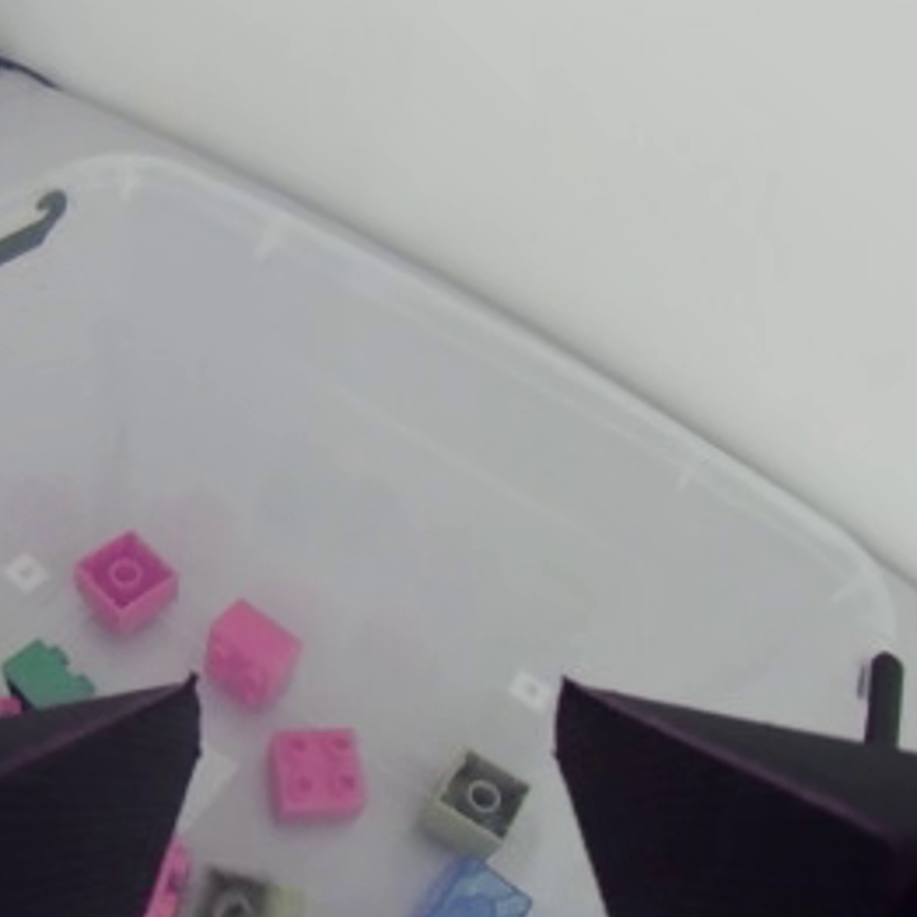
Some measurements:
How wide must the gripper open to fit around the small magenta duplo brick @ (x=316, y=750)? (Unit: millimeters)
34 mm
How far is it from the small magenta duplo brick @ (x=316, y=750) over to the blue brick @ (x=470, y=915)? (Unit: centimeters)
8.5 cm
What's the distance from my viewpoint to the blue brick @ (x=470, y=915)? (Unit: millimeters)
260 mm
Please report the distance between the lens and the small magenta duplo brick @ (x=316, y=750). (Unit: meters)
0.287 m
